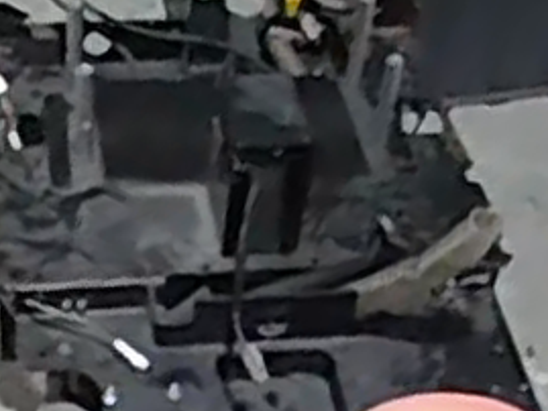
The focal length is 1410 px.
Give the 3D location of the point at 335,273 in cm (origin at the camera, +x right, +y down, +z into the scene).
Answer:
(4.7, 5.3, 109.7)

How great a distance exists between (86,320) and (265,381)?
0.481 feet

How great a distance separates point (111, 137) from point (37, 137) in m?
0.063

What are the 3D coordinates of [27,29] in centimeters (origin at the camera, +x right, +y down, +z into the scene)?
(-22.4, -16.0, 127.8)

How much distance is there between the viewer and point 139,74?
1297mm

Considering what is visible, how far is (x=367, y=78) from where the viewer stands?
1.346 meters

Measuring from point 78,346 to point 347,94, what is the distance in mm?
392

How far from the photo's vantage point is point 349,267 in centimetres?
109.8

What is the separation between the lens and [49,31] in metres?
1.271

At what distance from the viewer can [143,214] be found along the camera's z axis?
1.139 meters

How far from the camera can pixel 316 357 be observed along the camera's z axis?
3.625 ft

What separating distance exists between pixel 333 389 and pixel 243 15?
14.27 inches

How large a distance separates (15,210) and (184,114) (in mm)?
179

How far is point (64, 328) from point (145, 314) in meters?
0.064

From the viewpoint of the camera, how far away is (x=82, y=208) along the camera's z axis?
113.3cm

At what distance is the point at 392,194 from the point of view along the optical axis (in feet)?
3.832

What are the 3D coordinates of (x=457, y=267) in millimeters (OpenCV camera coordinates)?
(137, 47, 1074)

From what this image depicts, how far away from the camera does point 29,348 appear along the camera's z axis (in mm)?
1075
